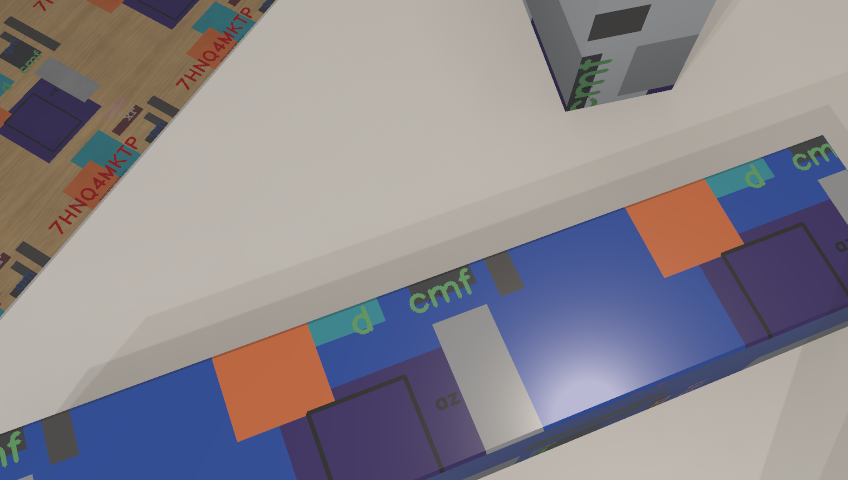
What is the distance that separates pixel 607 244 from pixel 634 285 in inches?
0.47

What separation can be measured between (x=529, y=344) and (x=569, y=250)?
1.03 inches

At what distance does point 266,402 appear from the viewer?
0.608ft

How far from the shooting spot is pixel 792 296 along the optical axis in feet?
0.651

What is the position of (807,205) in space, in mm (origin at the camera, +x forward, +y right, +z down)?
(209, 96, -9)

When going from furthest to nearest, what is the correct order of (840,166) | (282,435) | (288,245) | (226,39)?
(226,39) > (288,245) > (840,166) > (282,435)

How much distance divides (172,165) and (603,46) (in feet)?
0.432

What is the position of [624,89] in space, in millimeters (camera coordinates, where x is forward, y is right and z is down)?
(260, 62, -47)

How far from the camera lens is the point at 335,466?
18.0cm

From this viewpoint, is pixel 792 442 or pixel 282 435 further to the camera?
pixel 792 442

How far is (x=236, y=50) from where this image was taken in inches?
10.68

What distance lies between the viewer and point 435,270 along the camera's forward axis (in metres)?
0.240

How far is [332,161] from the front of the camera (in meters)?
0.255

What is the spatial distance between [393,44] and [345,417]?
0.137 m

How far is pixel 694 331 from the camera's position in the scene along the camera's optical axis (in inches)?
7.65

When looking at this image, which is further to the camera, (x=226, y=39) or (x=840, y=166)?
(x=226, y=39)

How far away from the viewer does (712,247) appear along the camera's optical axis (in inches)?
8.01

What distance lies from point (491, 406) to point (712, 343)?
2.11 inches

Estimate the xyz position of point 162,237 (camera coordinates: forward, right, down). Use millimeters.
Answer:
(243, -76, -1)

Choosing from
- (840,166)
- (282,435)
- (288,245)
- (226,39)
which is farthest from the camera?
(226,39)

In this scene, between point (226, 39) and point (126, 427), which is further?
point (226, 39)

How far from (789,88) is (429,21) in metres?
0.119

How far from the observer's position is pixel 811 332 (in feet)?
0.705
